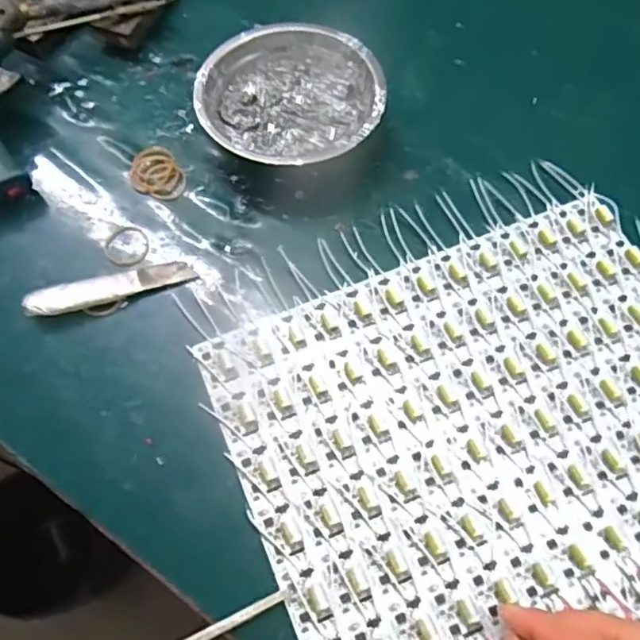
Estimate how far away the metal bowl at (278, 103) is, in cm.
42.6
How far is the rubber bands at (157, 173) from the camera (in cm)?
42.5
